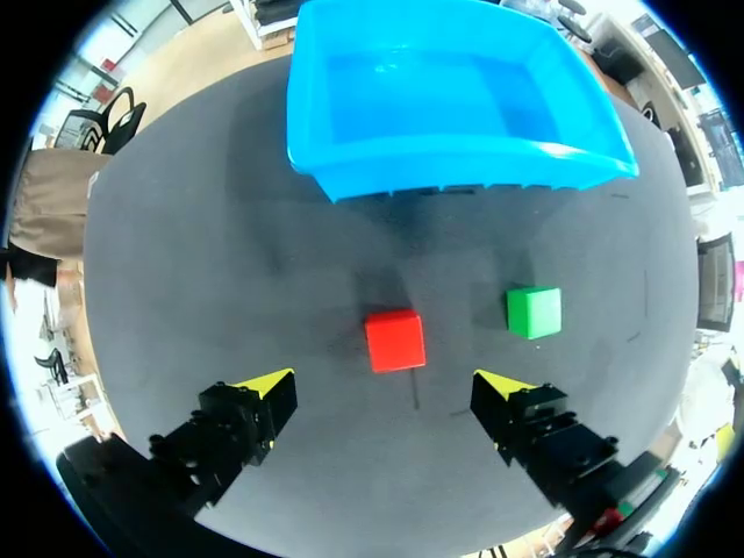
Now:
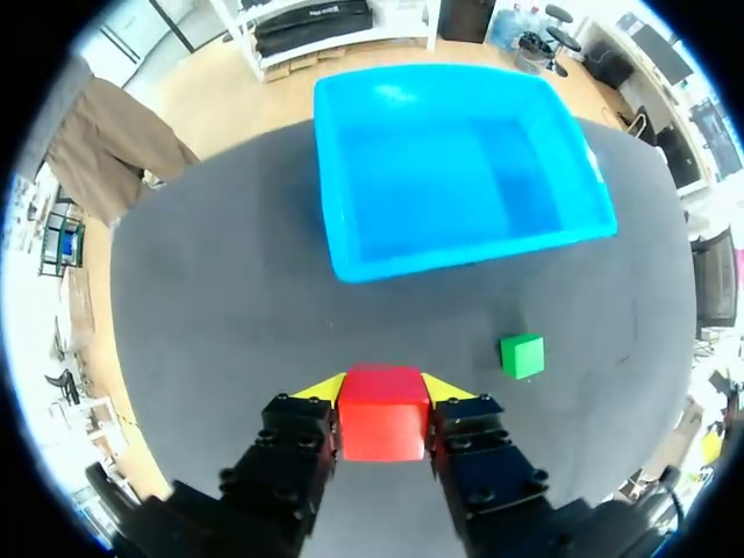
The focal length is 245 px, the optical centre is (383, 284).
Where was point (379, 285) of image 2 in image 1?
[357, 212]
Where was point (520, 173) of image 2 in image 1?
[526, 112]
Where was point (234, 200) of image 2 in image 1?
[206, 133]
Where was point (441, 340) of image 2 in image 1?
[433, 284]
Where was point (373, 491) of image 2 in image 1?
[346, 476]
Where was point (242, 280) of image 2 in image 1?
[203, 215]
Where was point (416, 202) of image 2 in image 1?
[407, 123]
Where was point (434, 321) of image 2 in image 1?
[424, 260]
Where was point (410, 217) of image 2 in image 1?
[399, 137]
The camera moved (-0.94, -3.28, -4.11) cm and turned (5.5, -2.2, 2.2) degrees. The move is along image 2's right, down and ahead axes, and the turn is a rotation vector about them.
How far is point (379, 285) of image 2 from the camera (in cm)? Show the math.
Match in image 1: (357, 212)
Lens distortion: small
Corrected for the turn = (357, 212) rotated by (-5.5, 2.2, -2.2) degrees = (365, 238)
Shift in y = 238 − 285 = -47 px
Pixels from centre = 238 − 284 = -46 px
Depth = (focal length × move down − pixels from centre × move ahead) ÷ shift = (245 × (-3.28) − (-46) × (-4.11)) ÷ (-47) = (-803.6 − 189.06) ÷ (-47) = -992.66 ÷ (-47) = 21.1 cm
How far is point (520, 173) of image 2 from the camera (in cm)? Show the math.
Match in image 1: (526, 112)
Lens distortion: too large to triangulate
Estimated depth ≈ 20.0 cm
